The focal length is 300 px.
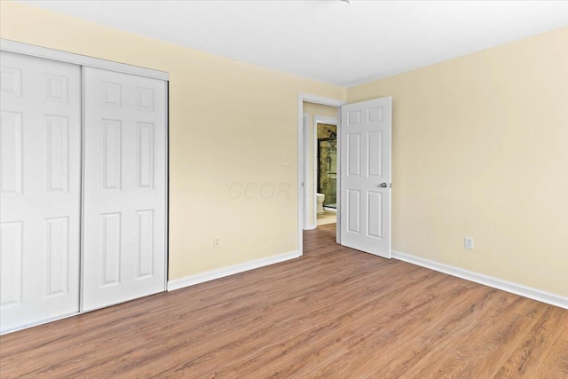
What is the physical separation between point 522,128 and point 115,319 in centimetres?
392

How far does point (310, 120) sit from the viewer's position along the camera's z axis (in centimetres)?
552

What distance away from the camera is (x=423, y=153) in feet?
11.8

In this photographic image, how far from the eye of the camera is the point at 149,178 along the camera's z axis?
2.78m

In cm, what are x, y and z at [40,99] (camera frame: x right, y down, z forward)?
(-183, -67, 225)

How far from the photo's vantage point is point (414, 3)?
2172mm

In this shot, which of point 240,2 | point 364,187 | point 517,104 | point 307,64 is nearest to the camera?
point 240,2

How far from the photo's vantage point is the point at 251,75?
344 centimetres

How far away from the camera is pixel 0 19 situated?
2.11 metres

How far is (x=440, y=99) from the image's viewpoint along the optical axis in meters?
3.39

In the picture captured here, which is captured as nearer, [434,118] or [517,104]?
[517,104]

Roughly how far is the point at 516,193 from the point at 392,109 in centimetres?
171

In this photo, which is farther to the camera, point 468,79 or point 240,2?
point 468,79

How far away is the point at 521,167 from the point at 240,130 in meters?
2.81

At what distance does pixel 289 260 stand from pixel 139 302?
71.5 inches

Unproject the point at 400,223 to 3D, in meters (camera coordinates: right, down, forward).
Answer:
(1.52, 0.44, 3.88)

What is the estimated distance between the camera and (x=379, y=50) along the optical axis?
9.96 feet

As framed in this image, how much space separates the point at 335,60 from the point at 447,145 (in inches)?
61.7

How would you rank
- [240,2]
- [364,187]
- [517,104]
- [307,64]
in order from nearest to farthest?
[240,2] → [517,104] → [307,64] → [364,187]

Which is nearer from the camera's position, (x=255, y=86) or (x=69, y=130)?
(x=69, y=130)

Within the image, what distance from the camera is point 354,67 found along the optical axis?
356 centimetres

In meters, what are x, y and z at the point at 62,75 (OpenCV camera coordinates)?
(-1.75, -0.90, 2.35)

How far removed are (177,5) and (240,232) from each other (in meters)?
2.25
